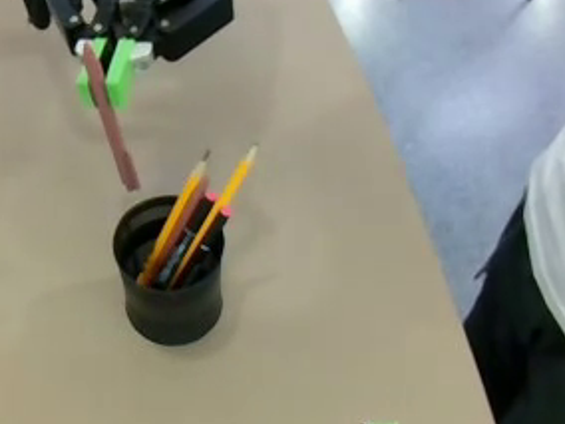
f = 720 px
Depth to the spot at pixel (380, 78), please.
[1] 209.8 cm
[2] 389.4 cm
[1] 209.8 cm
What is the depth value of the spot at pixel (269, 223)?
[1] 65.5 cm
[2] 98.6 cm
[1] 65.5 cm
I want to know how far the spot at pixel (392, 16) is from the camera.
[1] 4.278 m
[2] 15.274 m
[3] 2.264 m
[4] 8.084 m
[3] 2.264 m
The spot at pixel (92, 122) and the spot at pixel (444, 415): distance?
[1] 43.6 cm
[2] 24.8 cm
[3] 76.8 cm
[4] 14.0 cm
[1] 43.6 cm
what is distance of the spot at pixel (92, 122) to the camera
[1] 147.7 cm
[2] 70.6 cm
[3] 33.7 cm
[2] 70.6 cm
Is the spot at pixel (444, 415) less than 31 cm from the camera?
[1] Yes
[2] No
[2] No
